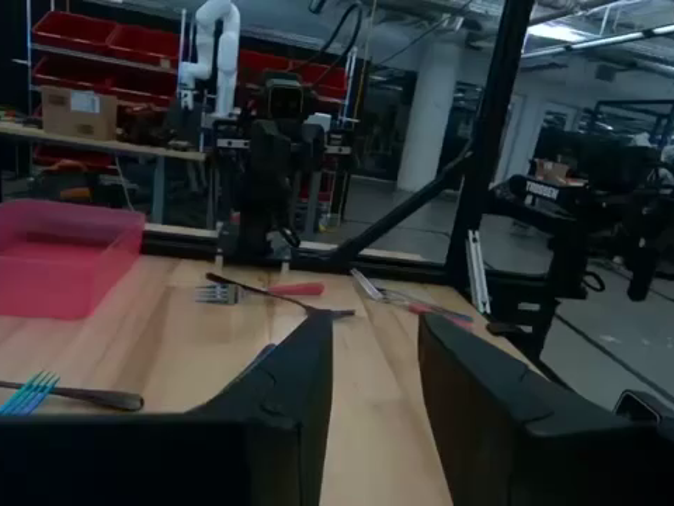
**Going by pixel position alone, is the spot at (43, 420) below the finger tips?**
Yes

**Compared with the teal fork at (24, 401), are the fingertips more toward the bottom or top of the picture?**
Top

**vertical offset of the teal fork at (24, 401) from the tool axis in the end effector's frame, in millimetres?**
Down by 173 mm

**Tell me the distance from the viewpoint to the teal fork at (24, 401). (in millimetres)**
Approximately 357 mm

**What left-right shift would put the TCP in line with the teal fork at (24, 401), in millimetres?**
Left by 264 mm

